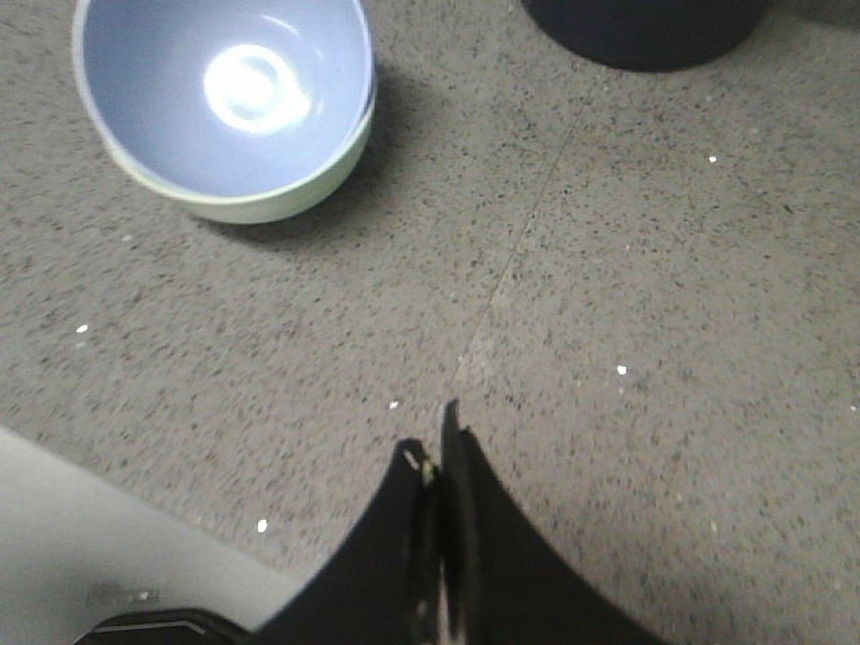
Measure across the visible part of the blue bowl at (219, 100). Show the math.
Real span ~ 12.9 cm
Edge pixels: (83, 100), (370, 100)
Apparent span = 370 - 83 = 287 px
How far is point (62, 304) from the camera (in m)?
0.34
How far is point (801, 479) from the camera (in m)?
0.30
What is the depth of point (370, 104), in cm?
31.8
